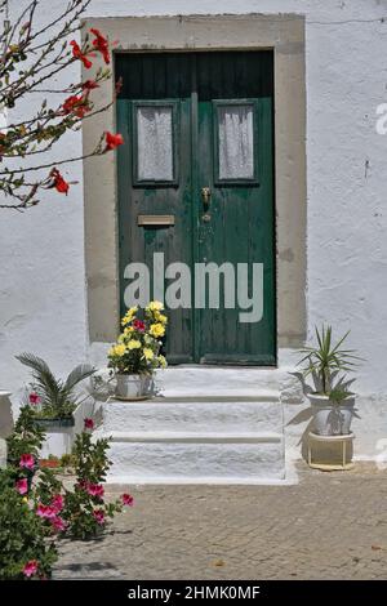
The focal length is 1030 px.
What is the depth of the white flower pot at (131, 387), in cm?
736.7
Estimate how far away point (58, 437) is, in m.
7.39
